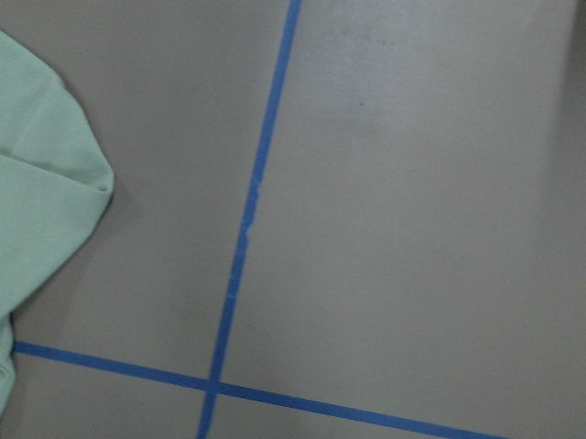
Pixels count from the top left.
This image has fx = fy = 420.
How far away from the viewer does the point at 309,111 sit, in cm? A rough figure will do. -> Roughly 37 centimeters.
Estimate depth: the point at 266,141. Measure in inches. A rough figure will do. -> The depth is 14 inches.
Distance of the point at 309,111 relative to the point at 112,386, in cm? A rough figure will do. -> Best guess: 29 centimeters.
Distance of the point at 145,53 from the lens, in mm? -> It's roughly 367 millimeters from the lens.
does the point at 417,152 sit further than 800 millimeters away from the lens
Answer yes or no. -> No.
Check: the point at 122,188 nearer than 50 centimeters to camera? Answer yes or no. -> Yes.
